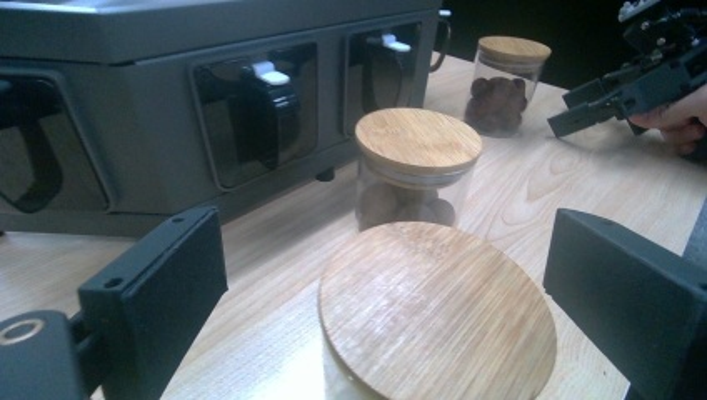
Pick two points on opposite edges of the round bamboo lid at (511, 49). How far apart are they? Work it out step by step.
True size ≈ 6.2 cm
Edge pixels: (481, 49), (549, 49)
Size in the image = 549 − 481 = 68 px
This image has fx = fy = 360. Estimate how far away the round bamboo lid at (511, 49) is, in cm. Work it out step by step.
Depth = focal length × true size ÷ size in the image = 360 × 6.2 ÷ 68 = 32.8 cm
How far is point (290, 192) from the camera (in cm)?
24.3
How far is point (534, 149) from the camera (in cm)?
31.7
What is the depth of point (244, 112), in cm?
18.5
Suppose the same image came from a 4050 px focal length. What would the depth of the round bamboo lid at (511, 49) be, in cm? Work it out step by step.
Depth = focal length × true size ÷ size in the image = 4050 × 6.2 ÷ 68 = 369.3 cm
